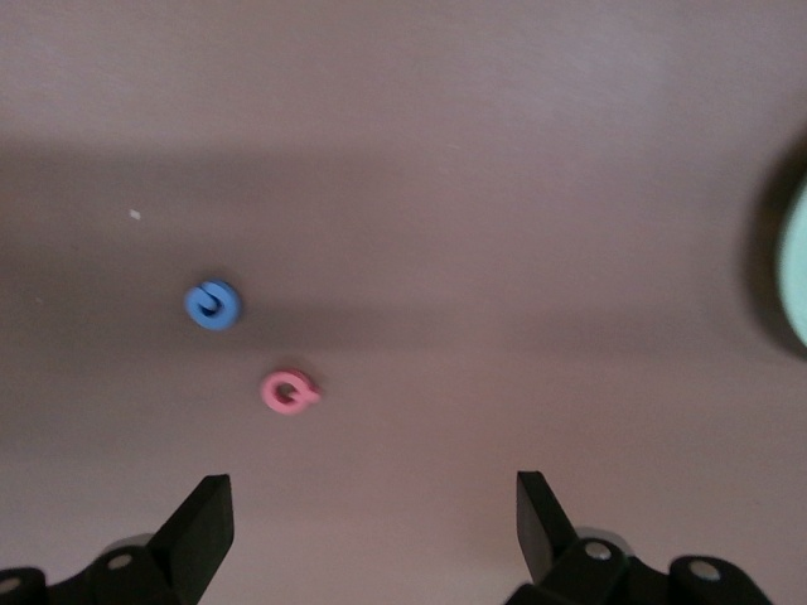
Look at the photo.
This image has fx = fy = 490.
the blue letter at (x=212, y=305) breadth: 3.6cm
the blue letter at (x=212, y=305) depth (from camera): 31.7cm
the red letter at (x=289, y=392)–the blue letter at (x=212, y=305) distance: 8.1cm
